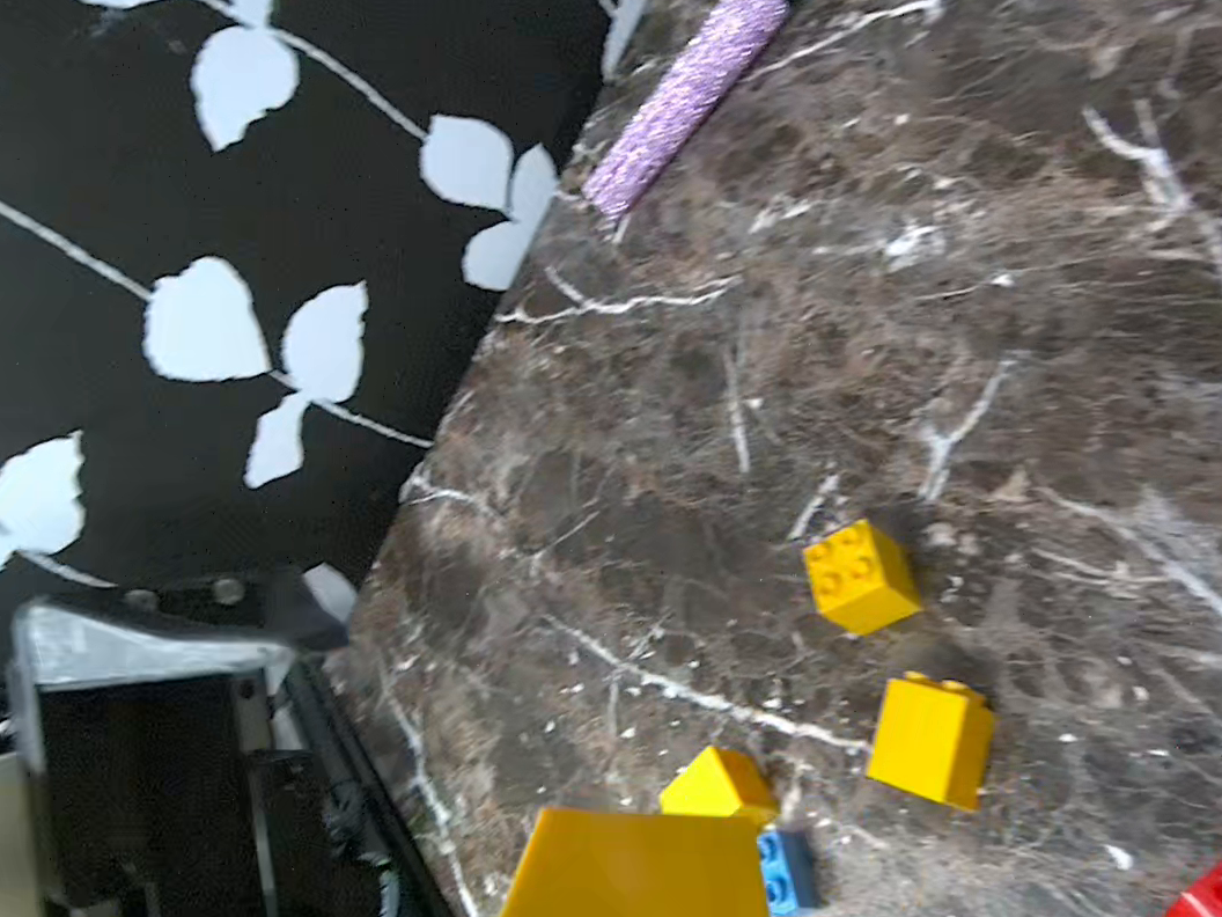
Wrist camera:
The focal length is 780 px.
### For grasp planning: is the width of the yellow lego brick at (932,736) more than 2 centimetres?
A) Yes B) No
A

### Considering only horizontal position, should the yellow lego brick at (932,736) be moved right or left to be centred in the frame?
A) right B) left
B

